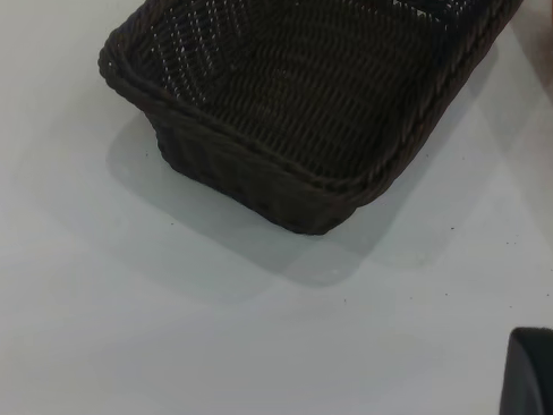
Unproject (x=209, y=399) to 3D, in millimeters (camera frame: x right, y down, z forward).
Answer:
(-41, 117, 422)

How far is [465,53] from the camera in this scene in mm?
465

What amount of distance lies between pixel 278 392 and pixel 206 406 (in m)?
0.04

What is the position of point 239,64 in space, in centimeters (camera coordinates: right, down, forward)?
(-3.0, -11.6, 56.3)

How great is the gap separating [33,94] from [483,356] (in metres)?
0.39

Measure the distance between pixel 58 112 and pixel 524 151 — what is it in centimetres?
36.6

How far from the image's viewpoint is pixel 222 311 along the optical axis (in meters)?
0.46

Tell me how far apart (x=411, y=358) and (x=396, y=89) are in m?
0.23

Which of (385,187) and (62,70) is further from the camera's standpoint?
(62,70)

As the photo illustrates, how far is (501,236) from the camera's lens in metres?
0.50

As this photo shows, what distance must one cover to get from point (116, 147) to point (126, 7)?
161 millimetres

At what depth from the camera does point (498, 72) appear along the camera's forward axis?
0.59 m

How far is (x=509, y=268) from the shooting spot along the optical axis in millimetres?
482

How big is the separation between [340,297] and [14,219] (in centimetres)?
23.4

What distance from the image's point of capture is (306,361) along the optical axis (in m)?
0.44

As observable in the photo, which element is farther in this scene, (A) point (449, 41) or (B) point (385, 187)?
(A) point (449, 41)

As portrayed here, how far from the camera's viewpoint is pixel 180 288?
0.47 metres

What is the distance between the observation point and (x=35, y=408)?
1.369ft

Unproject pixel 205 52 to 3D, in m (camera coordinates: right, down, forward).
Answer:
(-0.053, -0.116, 0.528)

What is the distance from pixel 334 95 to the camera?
553 mm
